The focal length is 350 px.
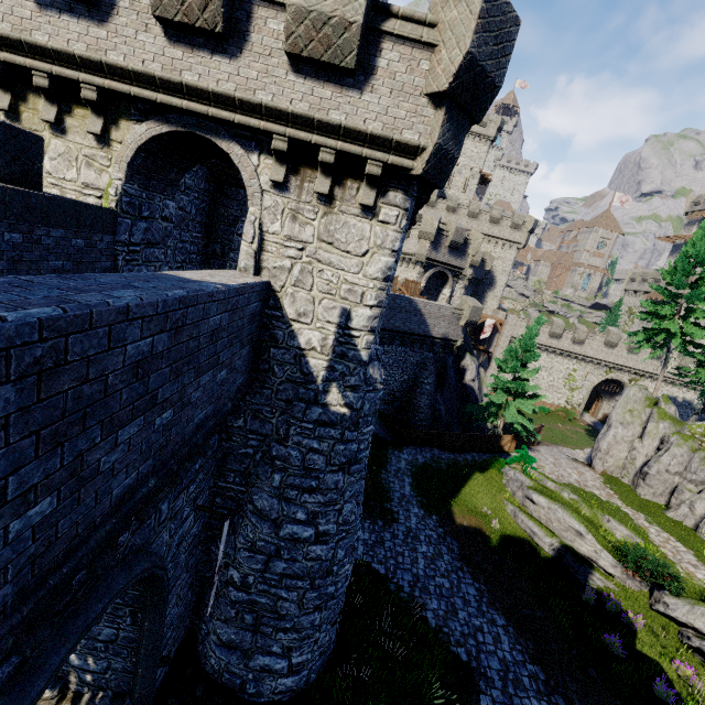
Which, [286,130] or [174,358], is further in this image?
[286,130]

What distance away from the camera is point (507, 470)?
21.7m

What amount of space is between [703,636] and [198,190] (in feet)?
86.1

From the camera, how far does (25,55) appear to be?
7062 mm

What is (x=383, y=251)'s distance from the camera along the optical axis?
7984mm

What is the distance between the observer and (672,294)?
25.3m

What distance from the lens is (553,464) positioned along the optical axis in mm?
24828

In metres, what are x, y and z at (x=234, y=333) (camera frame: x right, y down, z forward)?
(-2.22, -0.36, 6.60)

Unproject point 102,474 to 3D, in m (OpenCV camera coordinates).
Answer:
(-2.59, 1.26, 3.65)

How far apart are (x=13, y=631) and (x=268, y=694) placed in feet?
31.6

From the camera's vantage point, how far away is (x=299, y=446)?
8.98m

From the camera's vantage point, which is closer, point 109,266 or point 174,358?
point 174,358

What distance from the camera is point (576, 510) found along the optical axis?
18391 millimetres

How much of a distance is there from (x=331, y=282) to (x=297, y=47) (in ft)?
14.3

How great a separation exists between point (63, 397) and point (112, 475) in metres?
1.41

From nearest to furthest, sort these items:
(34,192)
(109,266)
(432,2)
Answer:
(34,192)
(432,2)
(109,266)

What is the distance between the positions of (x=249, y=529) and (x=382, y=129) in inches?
393

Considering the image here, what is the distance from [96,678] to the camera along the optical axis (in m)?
8.12

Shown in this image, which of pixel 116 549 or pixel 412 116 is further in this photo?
pixel 412 116

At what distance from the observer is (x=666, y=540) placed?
1806cm

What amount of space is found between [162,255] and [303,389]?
565 centimetres

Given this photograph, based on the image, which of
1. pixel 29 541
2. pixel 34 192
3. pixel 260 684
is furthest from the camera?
pixel 260 684

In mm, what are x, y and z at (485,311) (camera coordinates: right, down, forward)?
(19122, -5951, 50781)
